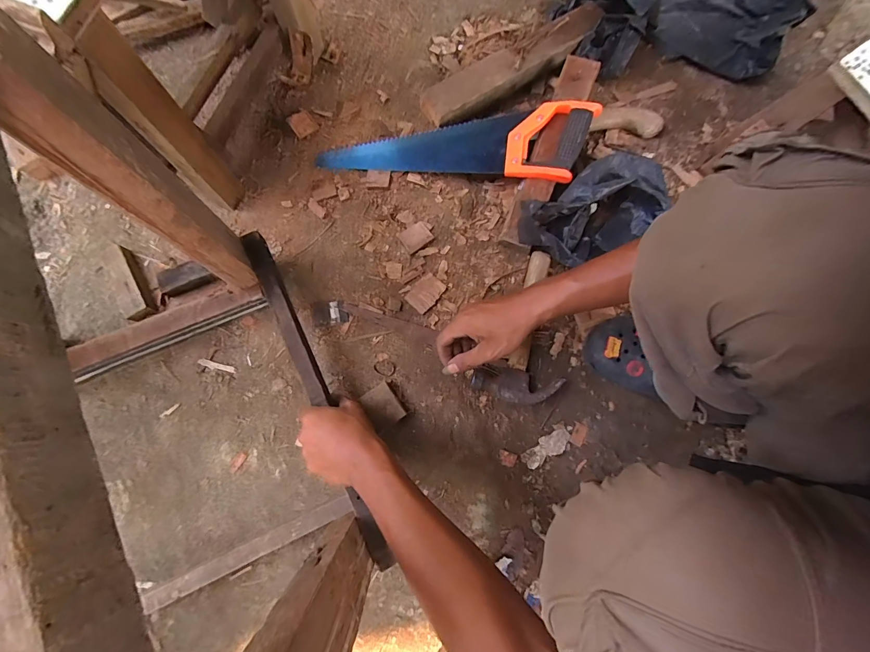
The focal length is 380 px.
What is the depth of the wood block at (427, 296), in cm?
58.2
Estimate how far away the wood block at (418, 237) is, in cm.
59.5
